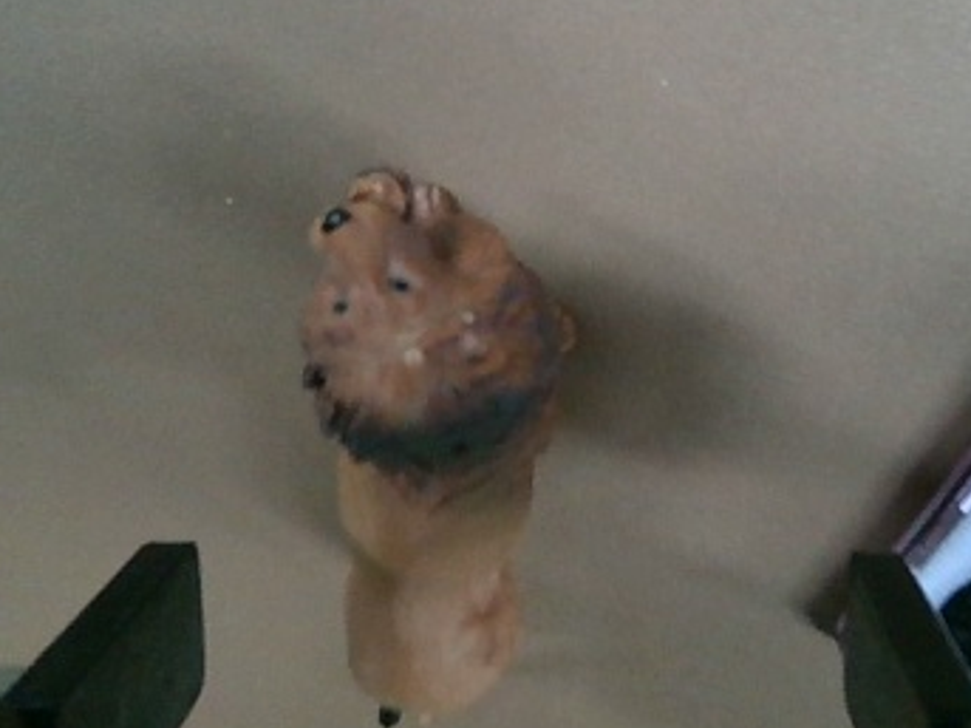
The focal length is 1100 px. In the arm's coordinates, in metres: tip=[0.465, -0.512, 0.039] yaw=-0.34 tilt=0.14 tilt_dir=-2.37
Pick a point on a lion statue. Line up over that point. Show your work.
Lion statue: at (423, 434)
Going straight down, the gripper lands at: (553, 489)
Error right in the picture ≈ -0.007 m
Error up in the picture ≈ 0.042 m
Picture right, in the arm's axes = (cos(yaw), sin(yaw)) = (cos(-0.34), sin(-0.34)) = (0.943, -0.333)
Picture up, in the arm's axes = (-sin(yaw), cos(yaw)) = (0.333, 0.943)
Move = error right × picture right + error up × picture up = -0.007 × (0.943, -0.333) + 0.042 × (0.333, 0.943) = (0.007, 0.042) m
Goal = tip + move = (0.465, -0.512) + (0.007, 0.042) = (0.472, -0.470) m
Length of the move = √(0.007² + 0.042²) = 0.043 m
Lined up before the move (within 0.02 m)? 0.043 ≥ 0.02, so no
